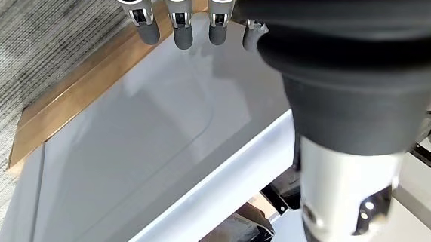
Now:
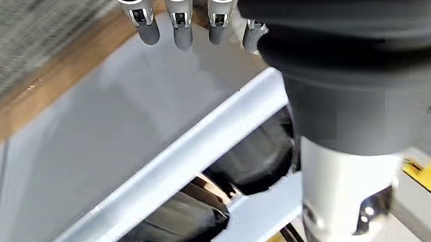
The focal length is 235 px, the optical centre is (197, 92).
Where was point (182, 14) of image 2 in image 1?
on the gripper
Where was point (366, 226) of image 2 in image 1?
on the gripper
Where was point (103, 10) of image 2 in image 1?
hidden
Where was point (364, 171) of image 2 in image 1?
on the gripper
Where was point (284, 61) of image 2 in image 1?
on the gripper
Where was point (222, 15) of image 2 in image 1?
on the gripper
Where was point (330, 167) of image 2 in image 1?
on the gripper
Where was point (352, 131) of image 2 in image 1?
on the gripper
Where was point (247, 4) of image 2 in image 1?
on the gripper
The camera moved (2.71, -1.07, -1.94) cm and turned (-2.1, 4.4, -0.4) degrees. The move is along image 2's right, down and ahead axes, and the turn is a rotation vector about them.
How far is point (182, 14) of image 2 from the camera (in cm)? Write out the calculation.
In image 1: it moves with the camera, so can't triangulate
Estimated depth ≈ 14.1 cm
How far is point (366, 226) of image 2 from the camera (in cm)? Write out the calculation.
In image 1: it moves with the camera, so can't triangulate
Estimated depth ≈ 8.0 cm
